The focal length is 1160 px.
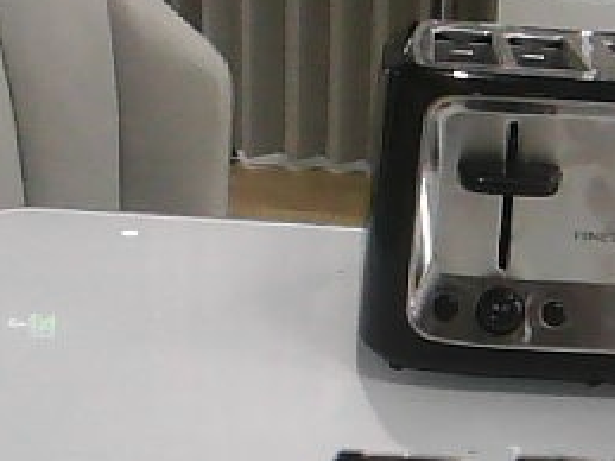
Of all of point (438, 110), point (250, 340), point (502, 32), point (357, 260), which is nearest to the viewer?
point (438, 110)

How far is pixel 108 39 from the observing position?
5.305ft

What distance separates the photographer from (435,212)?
62.0 centimetres

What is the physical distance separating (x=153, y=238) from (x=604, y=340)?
391 millimetres

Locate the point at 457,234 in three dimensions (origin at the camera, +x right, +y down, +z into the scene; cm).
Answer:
(8.0, 0.2, 62.1)

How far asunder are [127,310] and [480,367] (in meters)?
0.238

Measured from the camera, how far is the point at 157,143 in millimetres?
1619

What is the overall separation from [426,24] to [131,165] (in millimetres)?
900

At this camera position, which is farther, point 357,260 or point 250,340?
point 357,260

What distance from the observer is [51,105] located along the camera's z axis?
5.189 ft

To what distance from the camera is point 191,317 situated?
740 mm

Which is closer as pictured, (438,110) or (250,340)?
(438,110)

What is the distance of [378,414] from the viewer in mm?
607

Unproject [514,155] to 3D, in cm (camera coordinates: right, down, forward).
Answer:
(10.8, -4.0, 60.5)

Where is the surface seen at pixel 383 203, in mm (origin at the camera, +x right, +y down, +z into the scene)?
(41, -15, 630)

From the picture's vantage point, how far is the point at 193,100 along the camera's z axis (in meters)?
1.611

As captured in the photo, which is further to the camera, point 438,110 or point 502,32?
point 502,32

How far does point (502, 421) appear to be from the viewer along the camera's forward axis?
1.963 ft

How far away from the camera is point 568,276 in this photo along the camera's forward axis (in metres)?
0.623

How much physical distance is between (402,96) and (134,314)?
23.7 centimetres

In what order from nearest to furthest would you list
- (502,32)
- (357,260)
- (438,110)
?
(438,110) → (502,32) → (357,260)

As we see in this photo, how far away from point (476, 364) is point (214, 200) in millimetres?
1037

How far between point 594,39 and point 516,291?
0.730 feet
